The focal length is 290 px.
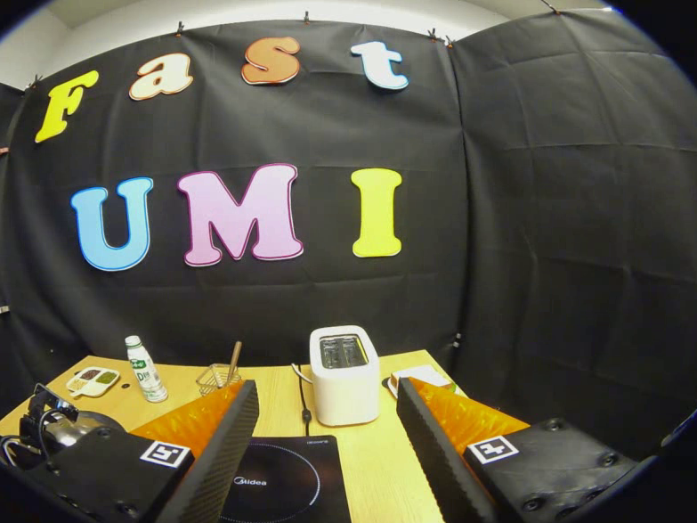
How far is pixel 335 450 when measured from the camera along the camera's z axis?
37.6 cm

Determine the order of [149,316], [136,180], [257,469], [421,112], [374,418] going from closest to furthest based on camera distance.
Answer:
[257,469]
[374,418]
[136,180]
[149,316]
[421,112]

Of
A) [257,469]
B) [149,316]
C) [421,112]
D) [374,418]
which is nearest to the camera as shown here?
[257,469]

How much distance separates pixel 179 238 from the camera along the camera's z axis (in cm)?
76.5

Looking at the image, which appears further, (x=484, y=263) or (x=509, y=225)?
(x=484, y=263)

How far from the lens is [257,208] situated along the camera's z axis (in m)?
0.81

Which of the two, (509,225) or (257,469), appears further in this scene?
(509,225)

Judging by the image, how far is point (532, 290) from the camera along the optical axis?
794 millimetres

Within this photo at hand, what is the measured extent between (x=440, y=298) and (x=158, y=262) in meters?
0.98

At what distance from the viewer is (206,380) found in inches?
22.81

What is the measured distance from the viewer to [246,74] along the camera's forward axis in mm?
722

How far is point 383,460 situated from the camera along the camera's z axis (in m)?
0.39

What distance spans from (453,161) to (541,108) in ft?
1.42

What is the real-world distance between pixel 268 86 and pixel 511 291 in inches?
44.47

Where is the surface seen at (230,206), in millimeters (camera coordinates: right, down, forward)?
(-349, -188, 789)

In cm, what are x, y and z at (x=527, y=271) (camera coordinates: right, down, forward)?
(59.4, 3.9, 81.2)

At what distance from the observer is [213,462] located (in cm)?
6.2

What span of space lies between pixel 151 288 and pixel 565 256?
51.50 inches

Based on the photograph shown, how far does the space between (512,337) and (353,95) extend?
1.09 m

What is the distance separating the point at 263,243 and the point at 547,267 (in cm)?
89.3

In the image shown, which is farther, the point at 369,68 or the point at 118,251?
the point at 369,68

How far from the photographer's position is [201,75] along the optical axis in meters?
0.67

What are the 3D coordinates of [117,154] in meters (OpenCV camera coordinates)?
(-0.756, -0.404, 0.645)
